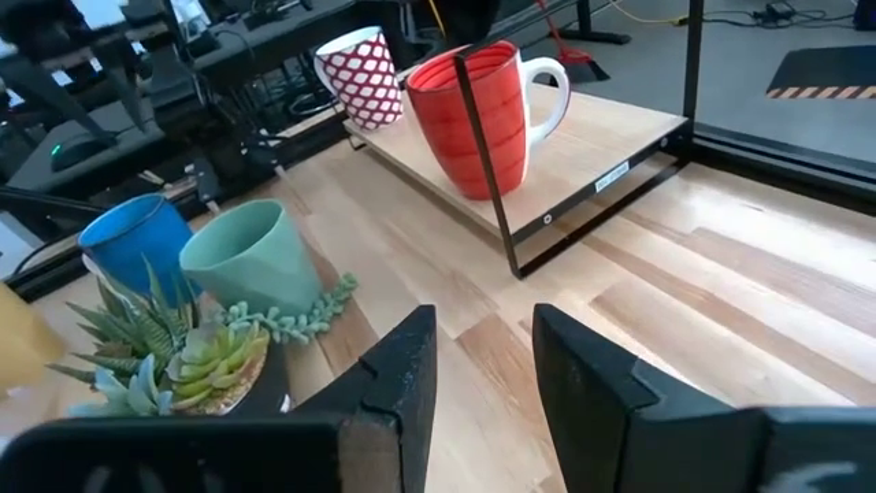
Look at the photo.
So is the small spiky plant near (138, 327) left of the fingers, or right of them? left
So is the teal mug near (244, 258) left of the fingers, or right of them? left
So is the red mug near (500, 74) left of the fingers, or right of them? right
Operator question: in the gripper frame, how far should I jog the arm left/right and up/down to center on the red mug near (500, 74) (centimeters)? right 2.6 cm / up 6.0 cm
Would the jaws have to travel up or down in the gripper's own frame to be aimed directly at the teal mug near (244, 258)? down
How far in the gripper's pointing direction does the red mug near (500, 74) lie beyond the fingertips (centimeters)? 22.7 cm
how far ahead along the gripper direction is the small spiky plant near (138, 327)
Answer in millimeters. 142 mm
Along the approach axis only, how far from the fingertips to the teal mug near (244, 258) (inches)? 7.9 in
